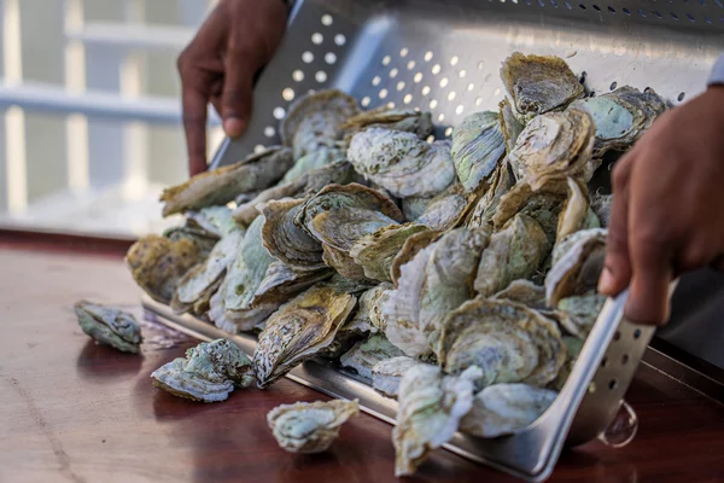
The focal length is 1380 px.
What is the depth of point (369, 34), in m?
1.166
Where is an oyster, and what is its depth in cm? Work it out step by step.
Position in the image: (228, 181)
Edge pixels: (163, 207), (292, 158)
Apparent size = sqrt((292 - 163)^2 + (207 - 158)^2) = 138 px
Real size: about 10.5 cm
Distance from the camera = focal length * real size / apparent size = 1380 * 10.5 / 138 = 105.0 cm
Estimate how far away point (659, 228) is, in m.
0.660
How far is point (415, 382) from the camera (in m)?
0.722
